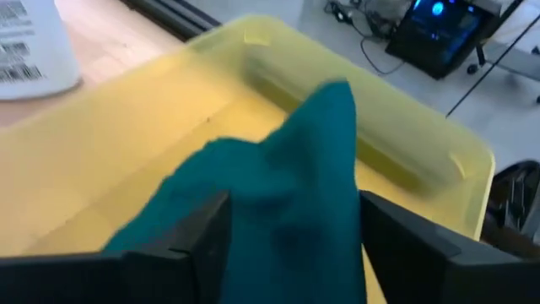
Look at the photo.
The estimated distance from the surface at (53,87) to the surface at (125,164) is 10cm.
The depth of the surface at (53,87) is 20cm.
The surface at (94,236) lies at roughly 16cm from the camera.
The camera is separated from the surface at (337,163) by 10cm.
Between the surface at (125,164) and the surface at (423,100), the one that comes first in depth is the surface at (125,164).
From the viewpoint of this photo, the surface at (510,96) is 203cm away.
